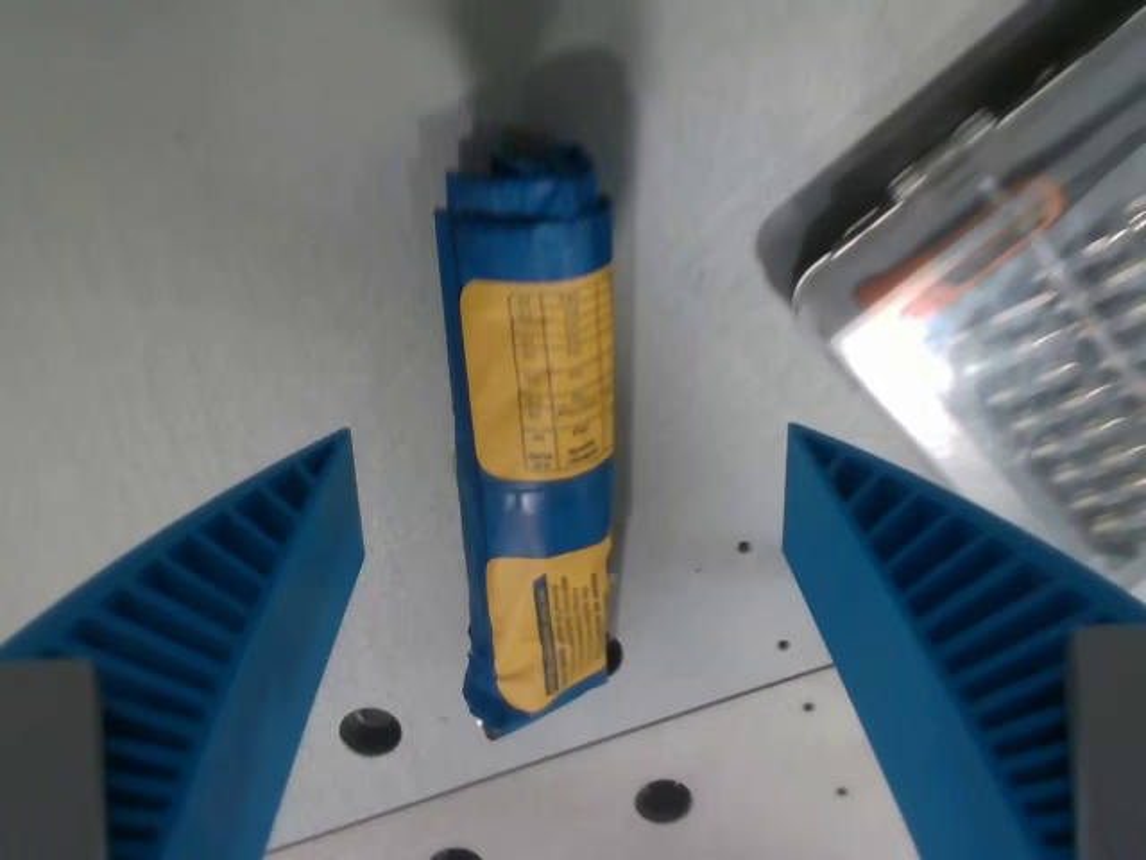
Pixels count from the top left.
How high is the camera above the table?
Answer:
It's 0.251 meters up.
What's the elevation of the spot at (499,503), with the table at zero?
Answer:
Its height is 0.026 meters.
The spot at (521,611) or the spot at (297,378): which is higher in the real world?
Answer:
It's the spot at (521,611).
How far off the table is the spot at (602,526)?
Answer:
It's 0.023 meters up.
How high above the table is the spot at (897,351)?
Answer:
It's 0.022 meters up.
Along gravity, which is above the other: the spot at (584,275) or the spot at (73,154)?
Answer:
The spot at (584,275) is higher.
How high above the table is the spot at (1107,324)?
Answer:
It's 0.021 meters up.
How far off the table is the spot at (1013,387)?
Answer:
It's 0.022 meters up.
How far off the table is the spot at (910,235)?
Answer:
Its height is 0.017 meters.
